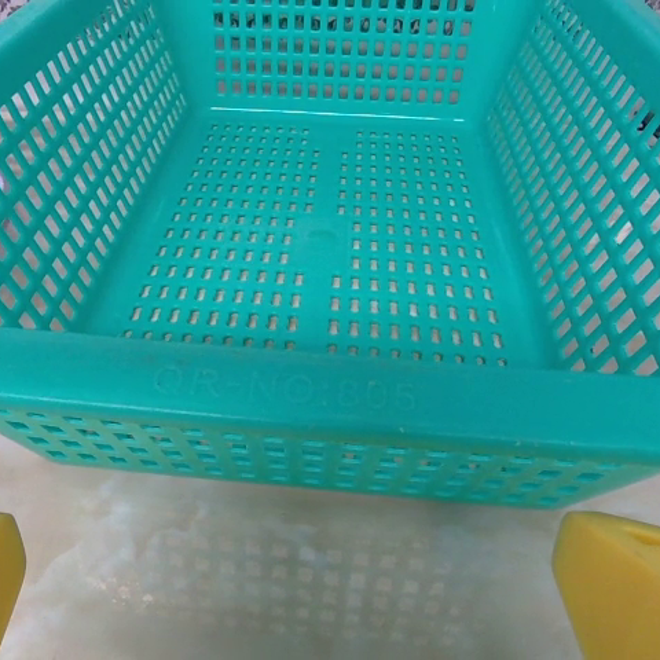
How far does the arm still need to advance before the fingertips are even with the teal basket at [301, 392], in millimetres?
9 millimetres

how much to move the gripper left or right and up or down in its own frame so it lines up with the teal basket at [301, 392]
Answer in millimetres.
2 millimetres to the right; 24 millimetres up

